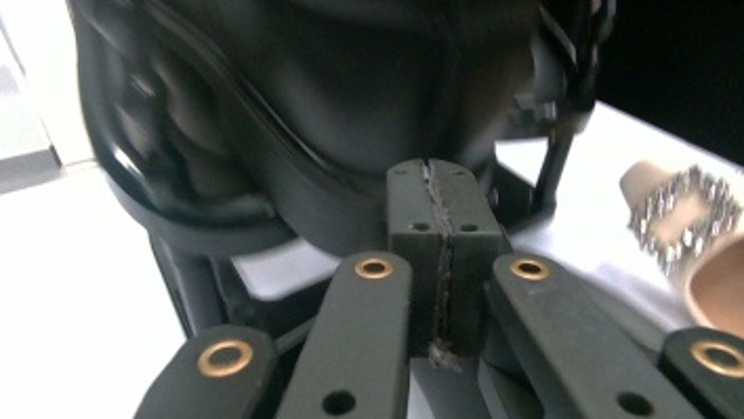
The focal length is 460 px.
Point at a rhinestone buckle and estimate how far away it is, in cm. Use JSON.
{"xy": [690, 182], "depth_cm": 25.2}
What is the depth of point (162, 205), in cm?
16.9
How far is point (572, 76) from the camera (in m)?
0.295
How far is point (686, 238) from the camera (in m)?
0.251
